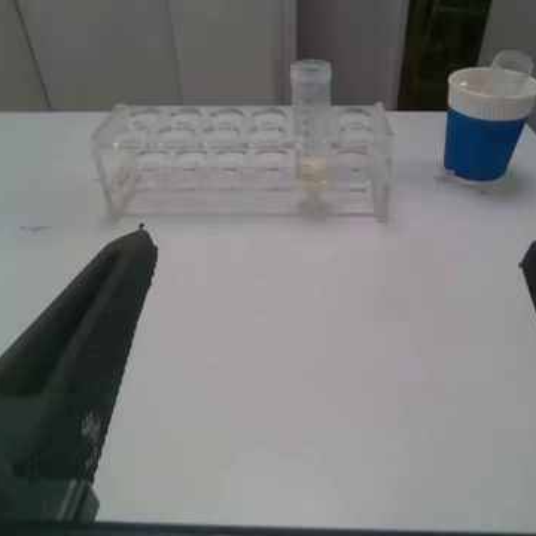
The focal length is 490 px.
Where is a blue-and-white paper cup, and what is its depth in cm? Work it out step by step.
Position in the image: (486, 116)
Opposite edges: (488, 180), (495, 70)
Size in the image = √((495 - 488)² + (180 - 70)²) = 110 px
Actual size ≈ 9.9 cm
Depth = focal length · actual size / size in the image = 490 · 9.9 / 110 = 44.1 cm
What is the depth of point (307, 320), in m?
0.321
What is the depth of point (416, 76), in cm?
280.2
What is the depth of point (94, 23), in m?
1.248
